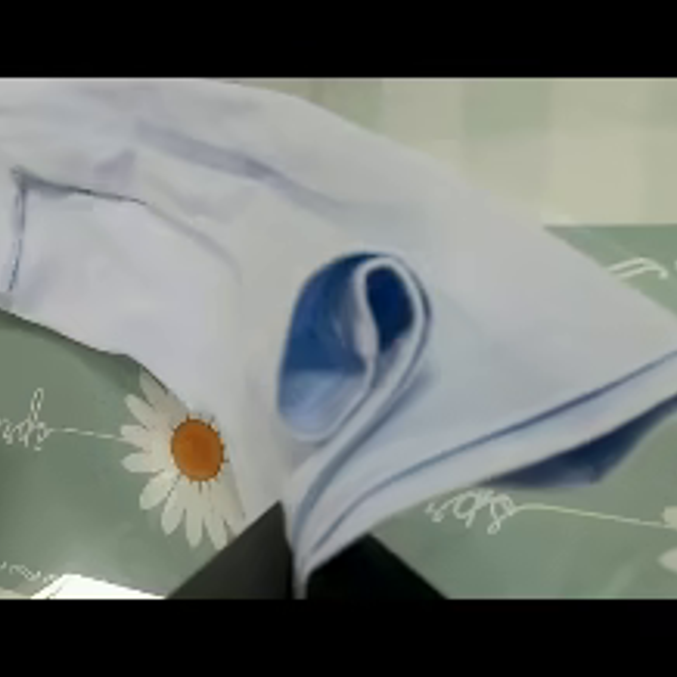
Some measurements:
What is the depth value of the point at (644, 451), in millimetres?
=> 329 mm
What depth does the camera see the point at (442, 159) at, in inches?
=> 13.7 in
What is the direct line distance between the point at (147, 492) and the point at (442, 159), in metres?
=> 0.230 m
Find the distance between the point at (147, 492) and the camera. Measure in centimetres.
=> 37.8 cm
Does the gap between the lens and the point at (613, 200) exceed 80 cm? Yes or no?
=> no
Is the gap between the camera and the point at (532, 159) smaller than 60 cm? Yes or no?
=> yes
